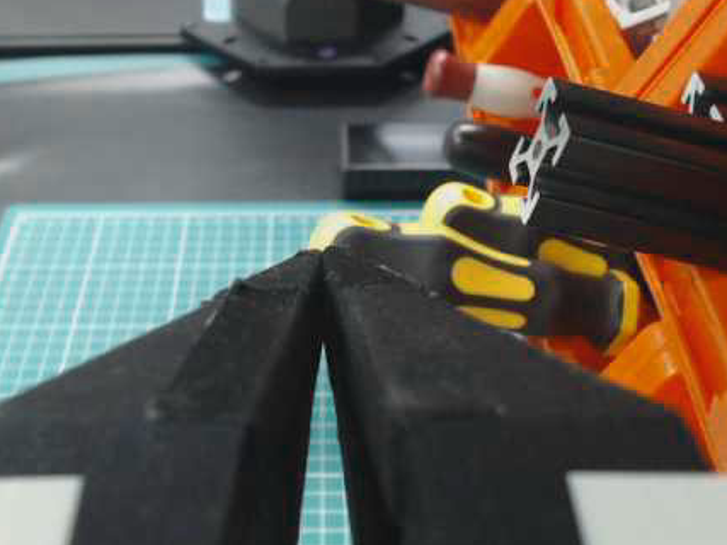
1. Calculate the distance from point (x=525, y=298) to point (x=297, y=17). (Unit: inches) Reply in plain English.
About 16.4 in, straight-line.
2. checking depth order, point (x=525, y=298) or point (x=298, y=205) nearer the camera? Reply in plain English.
Point (x=525, y=298) sits closer.
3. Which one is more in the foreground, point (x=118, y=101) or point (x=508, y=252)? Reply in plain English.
It's point (x=508, y=252).
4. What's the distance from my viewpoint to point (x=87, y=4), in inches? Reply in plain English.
Estimated at 32.2 in.
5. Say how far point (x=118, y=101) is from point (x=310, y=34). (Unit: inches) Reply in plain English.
About 5.2 in, straight-line.
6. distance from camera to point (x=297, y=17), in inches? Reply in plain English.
About 27.2 in from the camera.
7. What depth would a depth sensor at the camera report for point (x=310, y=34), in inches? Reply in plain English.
The camera is 27.6 in from point (x=310, y=34).
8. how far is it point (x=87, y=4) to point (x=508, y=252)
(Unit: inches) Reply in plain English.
The distance is about 22.7 in.
